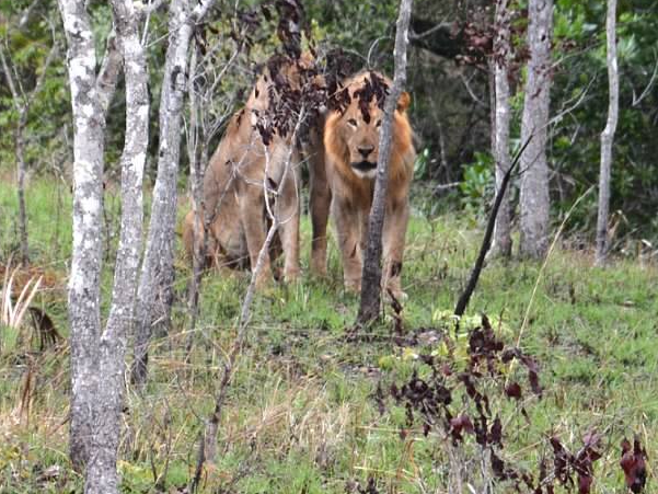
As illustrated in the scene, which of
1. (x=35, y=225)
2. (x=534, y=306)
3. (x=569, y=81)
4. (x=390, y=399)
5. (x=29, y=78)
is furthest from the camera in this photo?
(x=29, y=78)

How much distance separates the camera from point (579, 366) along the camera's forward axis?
1826cm

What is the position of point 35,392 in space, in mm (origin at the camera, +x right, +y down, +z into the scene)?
(-1592, 790, 16065)

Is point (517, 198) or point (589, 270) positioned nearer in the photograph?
point (589, 270)

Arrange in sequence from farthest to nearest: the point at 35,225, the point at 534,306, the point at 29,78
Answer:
the point at 29,78, the point at 35,225, the point at 534,306

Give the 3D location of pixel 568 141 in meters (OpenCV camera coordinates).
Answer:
(2.65, -1.16, 32.66)

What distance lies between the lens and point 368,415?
15820mm

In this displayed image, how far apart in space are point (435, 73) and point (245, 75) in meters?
19.0

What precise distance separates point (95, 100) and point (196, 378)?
5.10 m

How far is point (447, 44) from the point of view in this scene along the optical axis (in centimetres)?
3835

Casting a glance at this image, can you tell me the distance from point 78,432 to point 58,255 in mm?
10259

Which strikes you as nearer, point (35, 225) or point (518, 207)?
point (35, 225)

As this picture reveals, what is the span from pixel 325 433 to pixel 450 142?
87.6 feet

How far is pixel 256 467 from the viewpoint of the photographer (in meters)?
14.3

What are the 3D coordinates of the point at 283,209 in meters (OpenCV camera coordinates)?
(-0.36, -0.29, 23.09)

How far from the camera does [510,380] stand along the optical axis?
54.0 feet

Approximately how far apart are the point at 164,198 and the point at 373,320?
299cm

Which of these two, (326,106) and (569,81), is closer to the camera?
(326,106)

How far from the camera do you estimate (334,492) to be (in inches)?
540

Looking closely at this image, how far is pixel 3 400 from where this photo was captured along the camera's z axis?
15979mm

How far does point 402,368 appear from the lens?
17.5 m

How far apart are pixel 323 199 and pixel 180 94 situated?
803cm

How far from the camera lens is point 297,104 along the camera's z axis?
56.6ft
